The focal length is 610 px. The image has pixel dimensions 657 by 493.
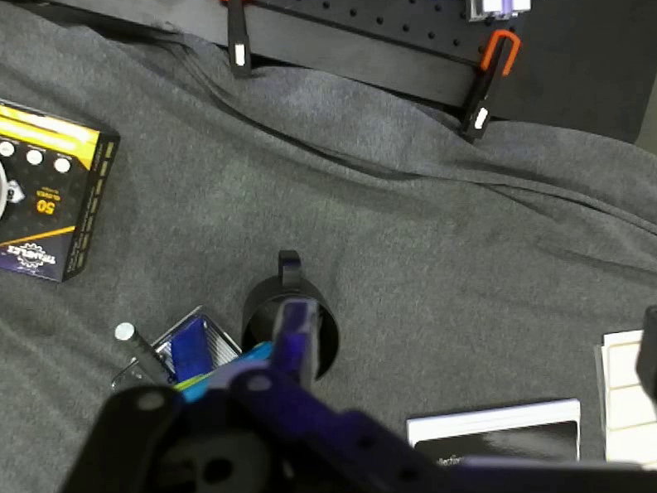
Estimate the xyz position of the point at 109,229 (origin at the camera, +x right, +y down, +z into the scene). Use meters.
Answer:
(-0.199, -0.015, 0.572)

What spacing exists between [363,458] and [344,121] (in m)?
0.510

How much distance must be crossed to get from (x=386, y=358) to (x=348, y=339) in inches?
1.85

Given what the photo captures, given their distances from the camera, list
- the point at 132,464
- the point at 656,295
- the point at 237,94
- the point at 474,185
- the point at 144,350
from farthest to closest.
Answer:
the point at 656,295 → the point at 474,185 → the point at 237,94 → the point at 144,350 → the point at 132,464

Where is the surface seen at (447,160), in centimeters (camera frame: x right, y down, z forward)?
(11.8, -8.5, 59.8)

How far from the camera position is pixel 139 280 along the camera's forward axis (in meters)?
0.585

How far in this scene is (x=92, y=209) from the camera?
1.761ft

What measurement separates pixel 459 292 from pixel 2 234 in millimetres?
421

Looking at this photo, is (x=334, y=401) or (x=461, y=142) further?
(x=334, y=401)

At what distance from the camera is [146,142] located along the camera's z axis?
564mm

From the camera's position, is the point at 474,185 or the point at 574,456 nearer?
the point at 474,185

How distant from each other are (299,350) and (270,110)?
0.464 metres

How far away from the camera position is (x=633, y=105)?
0.617 m

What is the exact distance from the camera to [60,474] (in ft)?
1.974

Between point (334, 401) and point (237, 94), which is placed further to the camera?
point (334, 401)

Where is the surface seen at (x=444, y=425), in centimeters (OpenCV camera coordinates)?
(12.7, 19.6, 65.3)

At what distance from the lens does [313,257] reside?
60.5 centimetres

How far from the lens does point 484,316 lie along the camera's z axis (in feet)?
2.103

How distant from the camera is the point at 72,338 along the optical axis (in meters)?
0.582

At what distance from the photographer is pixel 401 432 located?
0.650 m

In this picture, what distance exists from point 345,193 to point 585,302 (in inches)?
11.63

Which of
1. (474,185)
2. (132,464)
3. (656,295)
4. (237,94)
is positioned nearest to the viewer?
(132,464)

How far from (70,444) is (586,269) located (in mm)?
557
